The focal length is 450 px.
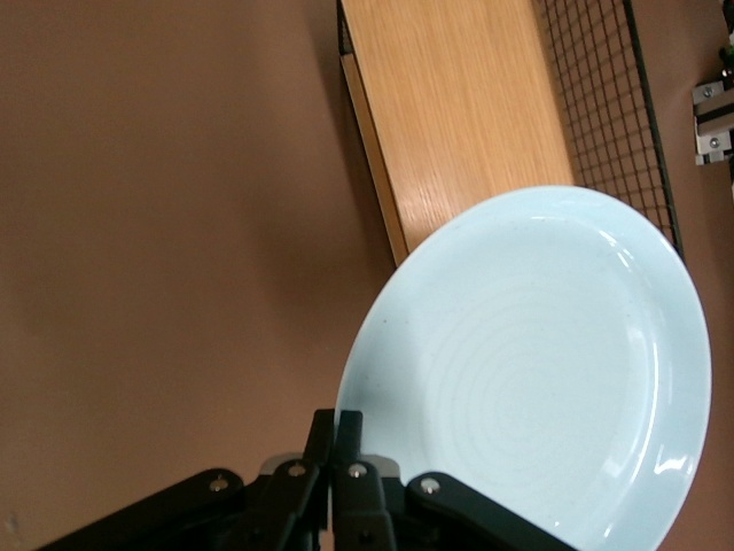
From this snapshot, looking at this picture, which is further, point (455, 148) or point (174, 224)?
point (174, 224)

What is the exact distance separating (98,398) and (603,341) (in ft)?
1.812

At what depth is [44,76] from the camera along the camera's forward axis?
1.616ft

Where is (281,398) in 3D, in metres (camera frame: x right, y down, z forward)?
(-0.106, 0.146, 0.534)

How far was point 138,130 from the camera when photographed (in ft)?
1.649

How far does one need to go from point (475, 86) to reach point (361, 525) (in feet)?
1.140

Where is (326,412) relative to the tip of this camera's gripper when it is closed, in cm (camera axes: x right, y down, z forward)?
(-0.4, -1.3, -1.0)

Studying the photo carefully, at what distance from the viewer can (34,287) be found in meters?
0.509

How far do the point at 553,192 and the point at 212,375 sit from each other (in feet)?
1.546

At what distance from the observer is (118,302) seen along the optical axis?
51.5cm

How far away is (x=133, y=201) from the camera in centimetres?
50.8

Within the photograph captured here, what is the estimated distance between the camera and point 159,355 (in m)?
0.522

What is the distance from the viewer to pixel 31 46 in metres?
0.490

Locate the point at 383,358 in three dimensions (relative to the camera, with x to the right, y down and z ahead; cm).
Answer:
(0.5, 2.9, 16.0)

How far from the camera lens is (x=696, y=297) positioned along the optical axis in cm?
18.1

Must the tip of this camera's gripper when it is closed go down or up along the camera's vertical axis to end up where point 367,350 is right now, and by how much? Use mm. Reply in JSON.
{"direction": "up", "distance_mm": 34}

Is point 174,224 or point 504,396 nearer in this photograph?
point 504,396

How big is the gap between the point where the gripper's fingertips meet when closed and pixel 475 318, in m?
0.068

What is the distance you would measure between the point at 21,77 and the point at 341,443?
1.934 feet

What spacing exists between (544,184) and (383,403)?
10.64 inches

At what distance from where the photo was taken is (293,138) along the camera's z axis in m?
0.513

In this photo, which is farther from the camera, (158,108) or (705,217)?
(705,217)

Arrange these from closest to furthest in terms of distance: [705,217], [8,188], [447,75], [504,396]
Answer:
[504,396], [447,75], [8,188], [705,217]

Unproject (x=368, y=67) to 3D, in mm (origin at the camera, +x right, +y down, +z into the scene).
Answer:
(-1, -169, 355)

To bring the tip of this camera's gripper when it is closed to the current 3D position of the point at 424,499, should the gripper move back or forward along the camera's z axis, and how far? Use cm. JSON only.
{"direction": "back", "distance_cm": 5.9}

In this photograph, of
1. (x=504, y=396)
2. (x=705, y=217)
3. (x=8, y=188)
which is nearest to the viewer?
(x=504, y=396)

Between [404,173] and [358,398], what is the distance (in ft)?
0.784
